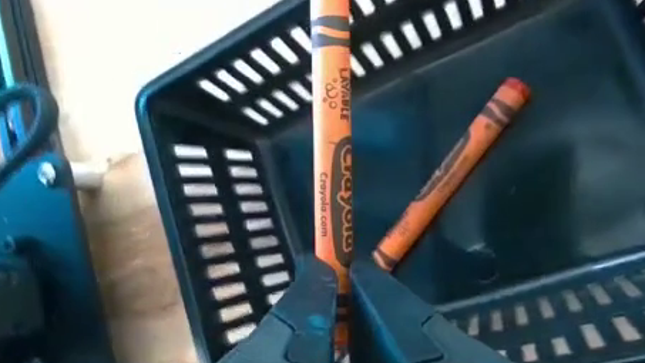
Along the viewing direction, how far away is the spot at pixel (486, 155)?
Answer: Approximately 0.155 metres
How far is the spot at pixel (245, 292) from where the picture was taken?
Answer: Approximately 0.151 metres
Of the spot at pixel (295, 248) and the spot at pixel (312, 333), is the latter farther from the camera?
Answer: No
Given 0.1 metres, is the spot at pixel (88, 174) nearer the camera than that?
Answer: No
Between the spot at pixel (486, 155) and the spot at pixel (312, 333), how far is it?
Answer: Approximately 0.109 metres
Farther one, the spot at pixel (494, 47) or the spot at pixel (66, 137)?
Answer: The spot at pixel (66, 137)
